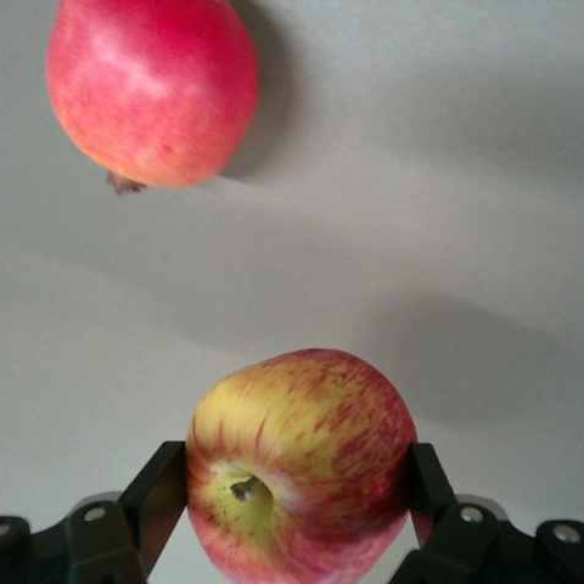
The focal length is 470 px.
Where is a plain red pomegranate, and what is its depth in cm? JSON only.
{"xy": [153, 78], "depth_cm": 15.1}
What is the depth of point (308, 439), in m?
0.128
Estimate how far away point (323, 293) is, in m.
0.246
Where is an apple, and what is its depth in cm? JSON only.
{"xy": [299, 441], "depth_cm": 12.7}
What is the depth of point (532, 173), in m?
0.195
